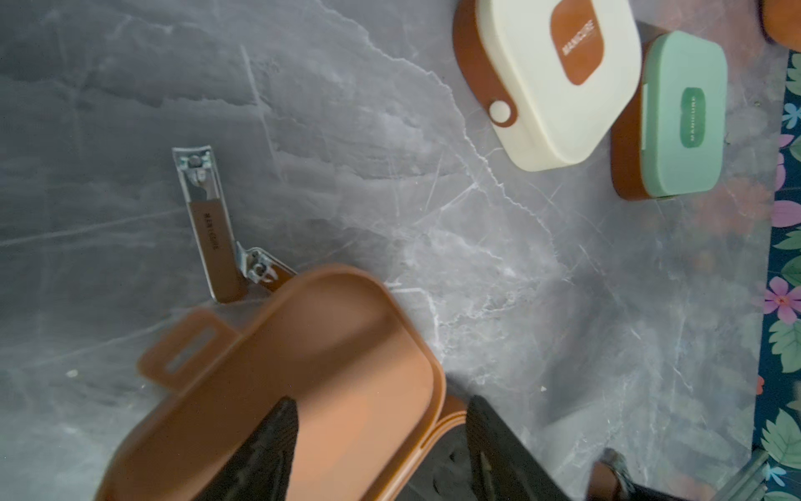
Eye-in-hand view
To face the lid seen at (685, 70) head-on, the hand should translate 8.5 inches to the right and 4.2 inches up.
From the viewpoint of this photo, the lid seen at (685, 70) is 7.9 inches away.
